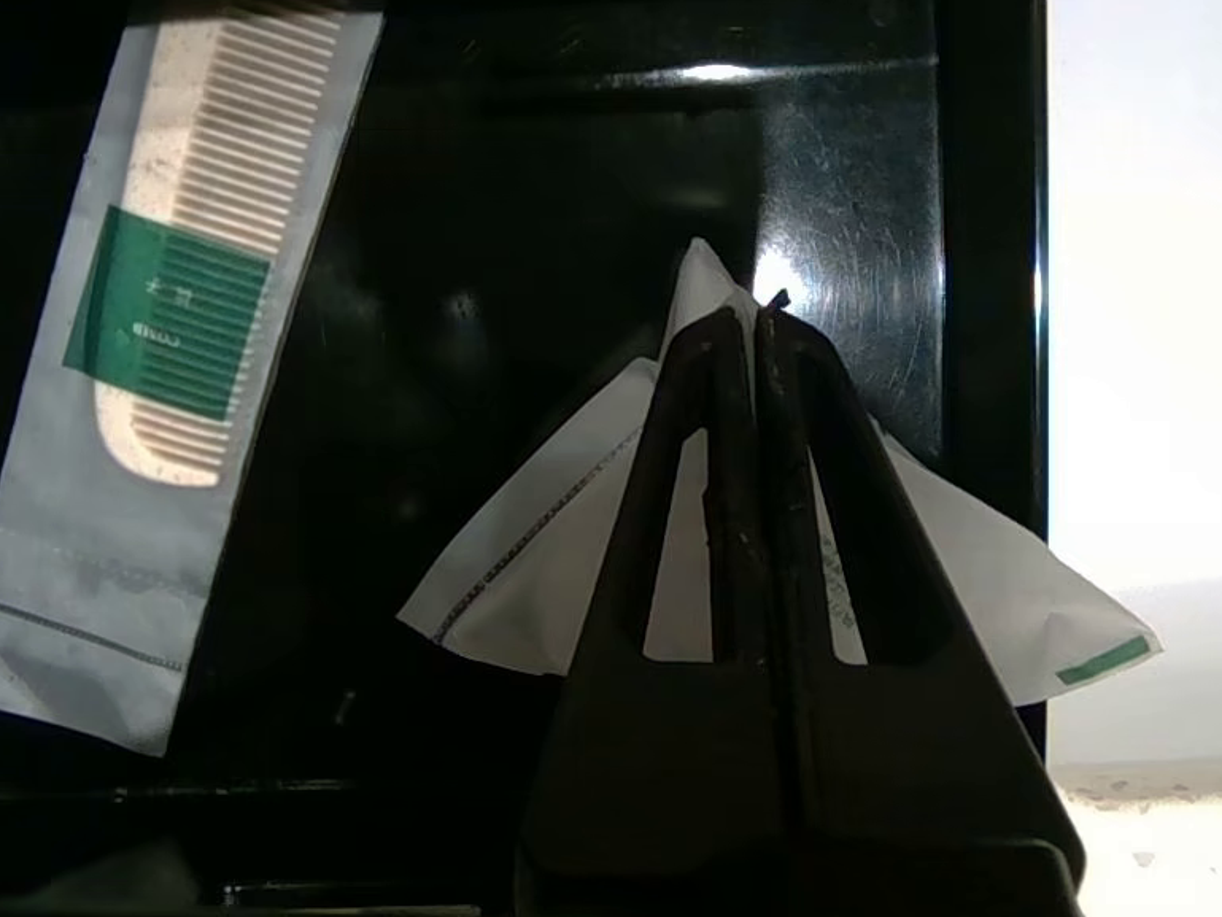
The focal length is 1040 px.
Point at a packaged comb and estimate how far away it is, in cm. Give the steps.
Location: (248, 46)
Endpoints: (48, 295), (274, 363)
Apparent size = √((274 − 48)² + (363 − 295)²) = 236 px
Physical size ≈ 3.9 cm
Depth = focal length × physical size ÷ apparent size = 1040 × 3.9 ÷ 236 = 17.2 cm
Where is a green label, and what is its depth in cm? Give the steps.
Location: (170, 293)
Endpoints: (143, 395), (190, 233)
Apparent size = √((190 − 143)² + (395 − 233)²) = 169 px
Physical size ≈ 2.8 cm
Depth = focal length × physical size ÷ apparent size = 1040 × 2.8 ÷ 169 = 17.2 cm
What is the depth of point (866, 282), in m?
0.170
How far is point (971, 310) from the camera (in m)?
0.160
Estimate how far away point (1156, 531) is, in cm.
30.9
